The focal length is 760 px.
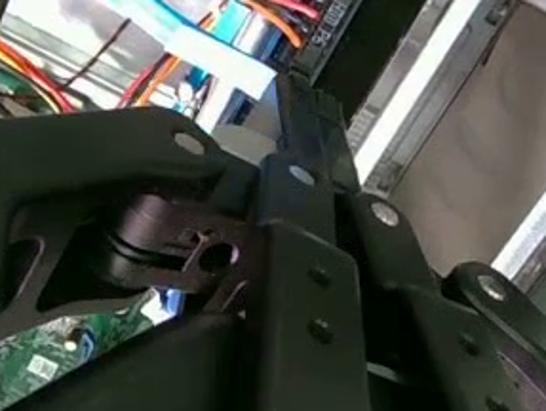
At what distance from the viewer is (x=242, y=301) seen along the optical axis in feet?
0.312

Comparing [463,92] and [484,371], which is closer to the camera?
[484,371]

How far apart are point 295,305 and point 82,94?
0.272m

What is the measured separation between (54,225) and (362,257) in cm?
4.7

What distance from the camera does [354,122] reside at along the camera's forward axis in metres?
0.185

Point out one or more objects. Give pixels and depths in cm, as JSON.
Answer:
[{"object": "disk", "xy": [370, 10], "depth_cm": 17.3}]

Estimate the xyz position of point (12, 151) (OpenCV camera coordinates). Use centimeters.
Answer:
(-3.2, -0.7, 9.1)

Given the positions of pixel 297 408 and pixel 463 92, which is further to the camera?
pixel 463 92

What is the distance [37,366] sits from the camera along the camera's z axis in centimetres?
38.0

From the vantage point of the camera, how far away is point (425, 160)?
33.4cm

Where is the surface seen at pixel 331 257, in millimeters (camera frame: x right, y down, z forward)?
(8, 7, 100)

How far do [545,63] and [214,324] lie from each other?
0.200 metres

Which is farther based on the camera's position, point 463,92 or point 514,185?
point 463,92

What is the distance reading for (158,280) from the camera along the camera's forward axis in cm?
11.5

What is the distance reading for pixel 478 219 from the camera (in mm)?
257

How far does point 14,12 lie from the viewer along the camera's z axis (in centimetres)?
32.5

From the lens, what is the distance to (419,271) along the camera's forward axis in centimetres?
11.6

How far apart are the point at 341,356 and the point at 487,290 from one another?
0.158 feet
